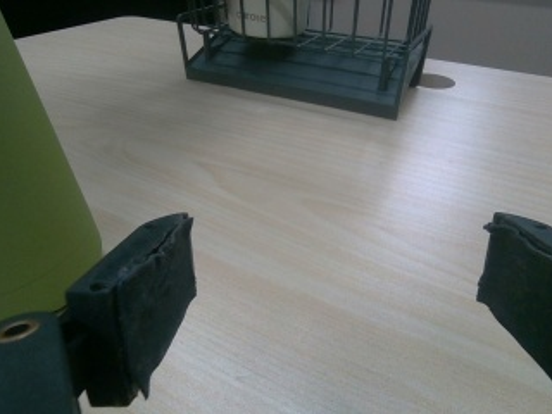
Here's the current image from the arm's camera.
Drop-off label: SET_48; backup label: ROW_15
Next: the basket seen at column 318, row 59 or the spot at pixel column 183, row 385, which is closer to the camera? Answer in JSON.
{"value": "spot at pixel column 183, row 385"}
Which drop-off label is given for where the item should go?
SET_48
Less than 10 centimetres from the camera: is that where the spot at pixel column 542, row 197 is? Answer in JSON.
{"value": false}
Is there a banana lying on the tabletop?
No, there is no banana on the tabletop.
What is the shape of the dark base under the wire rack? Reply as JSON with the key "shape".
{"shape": "rectangular"}
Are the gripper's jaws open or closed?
Open
